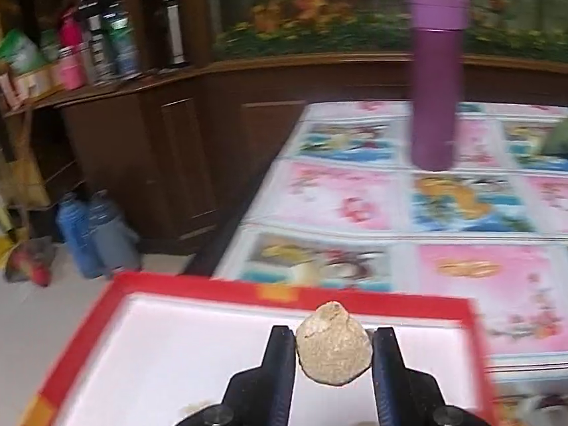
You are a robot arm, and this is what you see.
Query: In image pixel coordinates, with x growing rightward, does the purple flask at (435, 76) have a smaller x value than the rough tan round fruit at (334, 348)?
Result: No
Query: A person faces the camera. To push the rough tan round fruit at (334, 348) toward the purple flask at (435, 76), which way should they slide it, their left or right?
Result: Left
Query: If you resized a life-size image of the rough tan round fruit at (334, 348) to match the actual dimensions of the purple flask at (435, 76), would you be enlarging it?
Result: Yes
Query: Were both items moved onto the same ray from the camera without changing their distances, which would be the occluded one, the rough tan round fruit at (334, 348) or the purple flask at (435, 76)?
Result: The purple flask
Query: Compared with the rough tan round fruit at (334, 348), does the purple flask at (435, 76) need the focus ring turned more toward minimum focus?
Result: No
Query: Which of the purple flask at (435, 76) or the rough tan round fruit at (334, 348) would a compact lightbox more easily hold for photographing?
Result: The rough tan round fruit
